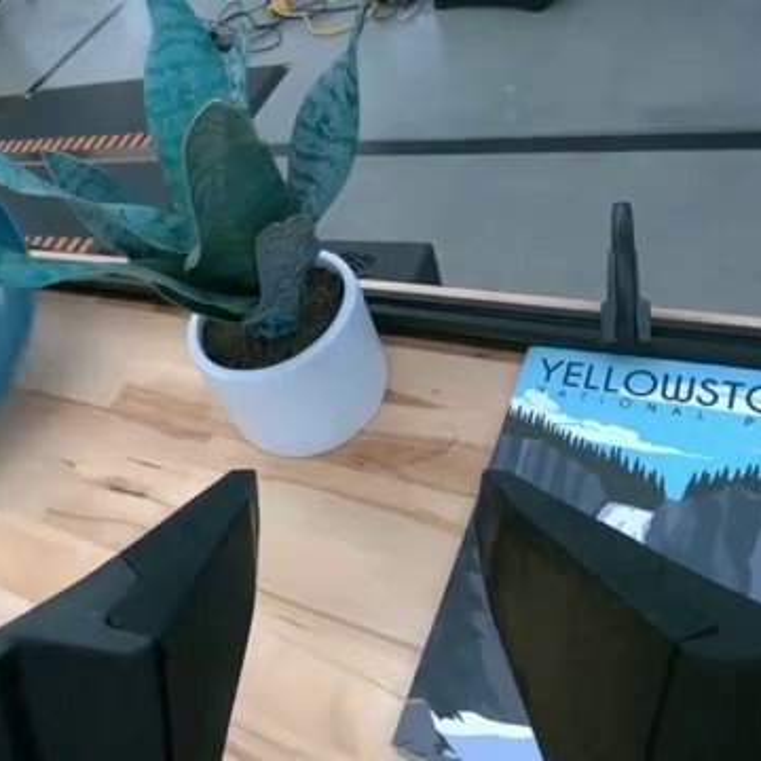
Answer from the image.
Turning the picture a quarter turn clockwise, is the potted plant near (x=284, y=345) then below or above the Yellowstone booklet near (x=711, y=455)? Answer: above
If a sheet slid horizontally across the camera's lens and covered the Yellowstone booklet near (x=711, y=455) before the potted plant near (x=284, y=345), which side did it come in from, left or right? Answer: right
